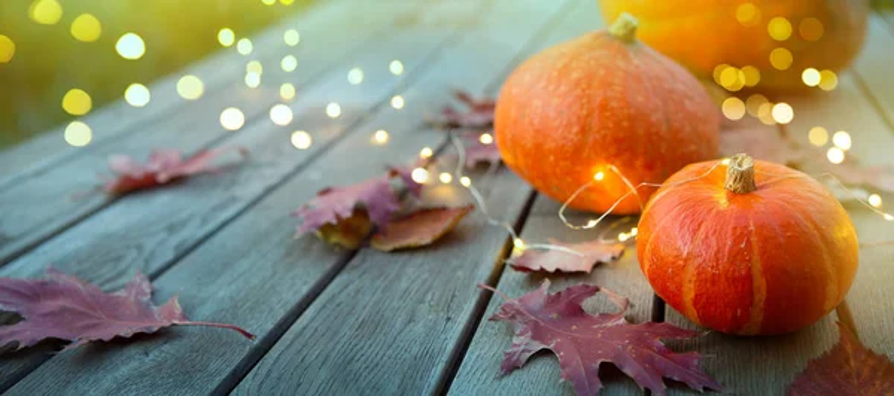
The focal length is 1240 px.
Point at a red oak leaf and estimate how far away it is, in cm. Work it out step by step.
Pixel: (158, 168)
Edges: (103, 186), (246, 152)
Apparent size = √((246 - 103)² + (186 - 152)²) = 147 px
Real size ≈ 13.4 cm
Distance from the camera = focal length · real size / apparent size = 1240 · 13.4 / 147 = 113.0 cm
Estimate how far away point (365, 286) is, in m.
0.89
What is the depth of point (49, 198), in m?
1.09
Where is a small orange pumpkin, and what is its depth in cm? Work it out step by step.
Pixel: (602, 119)
Edges: (495, 125), (715, 113)
Apparent size = √((715 - 495)² + (125 - 113)²) = 220 px
Real size ≈ 16.7 cm
Distance from the camera = focal length · real size / apparent size = 1240 · 16.7 / 220 = 94.1 cm
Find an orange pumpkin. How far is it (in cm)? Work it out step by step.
Pixel: (747, 247)
Edges: (638, 230), (856, 265)
Apparent size = √((856 - 638)² + (265 - 230)²) = 221 px
Real size ≈ 13.8 cm
Distance from the camera = focal length · real size / apparent size = 1240 · 13.8 / 221 = 77.4 cm
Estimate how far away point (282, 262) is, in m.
0.94
